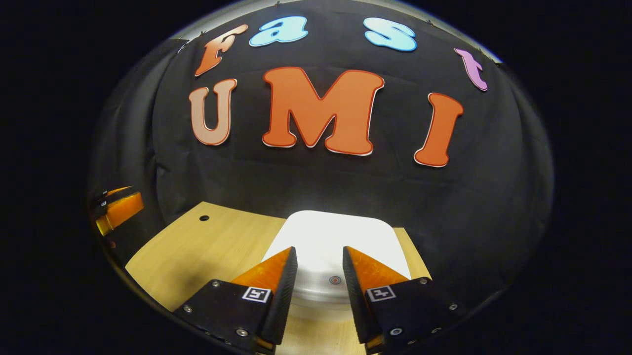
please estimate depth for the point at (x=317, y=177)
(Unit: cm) 50.6 centimeters
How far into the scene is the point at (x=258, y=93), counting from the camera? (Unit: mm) 379 millimeters
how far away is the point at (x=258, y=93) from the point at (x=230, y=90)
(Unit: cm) 12.1 centimeters
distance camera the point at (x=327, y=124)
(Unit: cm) 40.0 centimeters
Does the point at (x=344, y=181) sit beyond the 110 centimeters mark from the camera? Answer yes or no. no
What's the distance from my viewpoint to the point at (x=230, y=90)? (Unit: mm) 379 millimeters
